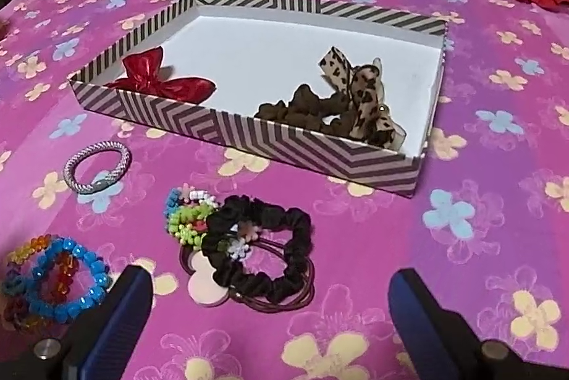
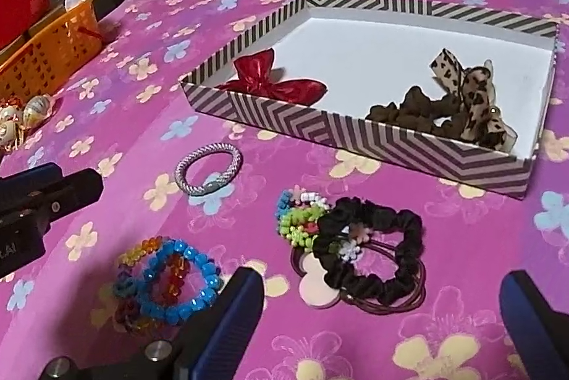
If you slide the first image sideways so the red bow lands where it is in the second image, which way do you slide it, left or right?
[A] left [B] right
B
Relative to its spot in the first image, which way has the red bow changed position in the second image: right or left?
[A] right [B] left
A
